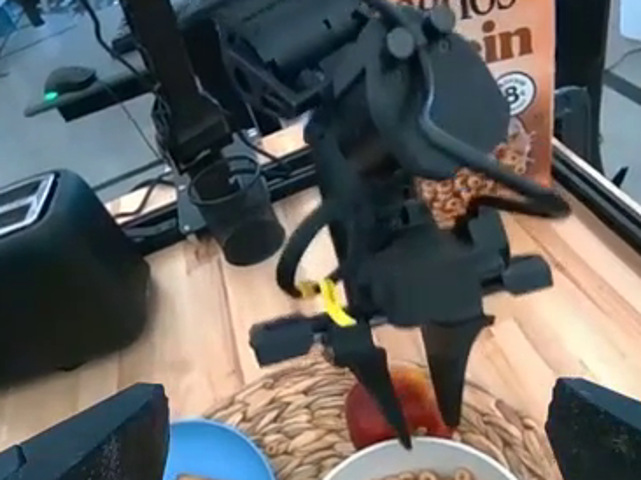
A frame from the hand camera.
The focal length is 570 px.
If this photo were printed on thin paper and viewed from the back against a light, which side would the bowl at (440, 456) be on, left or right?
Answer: left
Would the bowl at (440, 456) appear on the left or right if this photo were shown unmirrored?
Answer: right
